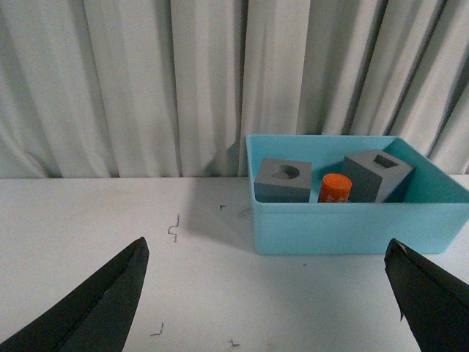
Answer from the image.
The forward distance from the fingertips along the approach axis to the blue box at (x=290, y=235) is 9.6in.
The separation between the fingertips and the cube at (x=282, y=181) measures 14.2in.
The distance from the fingertips to the orange cylinder is 15.2in.
